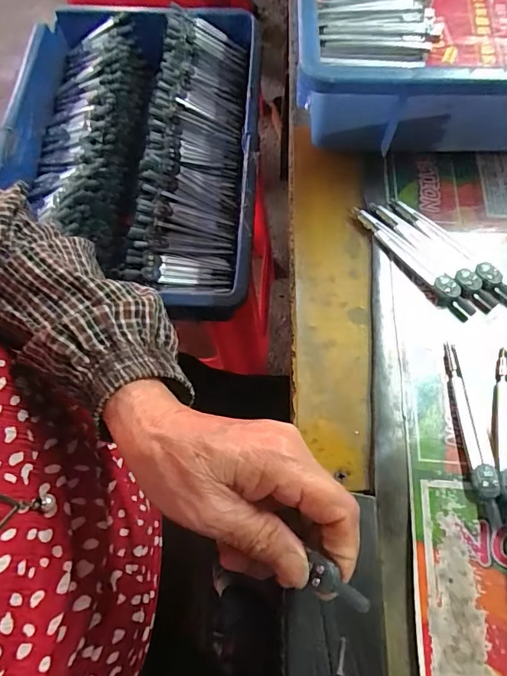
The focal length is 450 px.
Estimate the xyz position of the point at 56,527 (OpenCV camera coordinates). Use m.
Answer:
(-0.117, 0.113, 0.269)

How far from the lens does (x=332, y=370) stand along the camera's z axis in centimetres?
30.2

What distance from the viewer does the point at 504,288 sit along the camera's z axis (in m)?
0.319

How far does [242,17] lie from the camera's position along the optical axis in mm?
595

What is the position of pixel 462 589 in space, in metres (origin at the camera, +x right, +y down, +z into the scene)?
(0.115, 0.138, 0.249)

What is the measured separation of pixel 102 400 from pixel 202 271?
27.1cm

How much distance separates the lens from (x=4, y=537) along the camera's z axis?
0.779 feet

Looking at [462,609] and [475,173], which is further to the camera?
[475,173]

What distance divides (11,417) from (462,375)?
277mm

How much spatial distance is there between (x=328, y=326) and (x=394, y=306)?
0.049 m

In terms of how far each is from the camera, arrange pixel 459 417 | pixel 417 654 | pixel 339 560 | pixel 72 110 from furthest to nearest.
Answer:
pixel 72 110
pixel 459 417
pixel 417 654
pixel 339 560

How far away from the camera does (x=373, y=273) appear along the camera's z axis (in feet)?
1.078

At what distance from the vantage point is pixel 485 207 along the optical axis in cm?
35.2

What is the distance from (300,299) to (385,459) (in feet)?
0.398

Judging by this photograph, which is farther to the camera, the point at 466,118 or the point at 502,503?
the point at 466,118

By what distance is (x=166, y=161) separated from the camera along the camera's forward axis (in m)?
0.496

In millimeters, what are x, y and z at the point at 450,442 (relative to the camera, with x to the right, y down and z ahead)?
(122, 65, 281)

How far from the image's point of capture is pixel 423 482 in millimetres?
268

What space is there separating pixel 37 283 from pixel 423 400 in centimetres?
25.2

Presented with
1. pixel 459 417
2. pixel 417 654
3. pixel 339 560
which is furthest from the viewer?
pixel 459 417

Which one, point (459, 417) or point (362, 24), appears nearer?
point (459, 417)

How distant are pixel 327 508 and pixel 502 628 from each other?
135 mm

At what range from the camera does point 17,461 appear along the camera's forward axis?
25.8cm
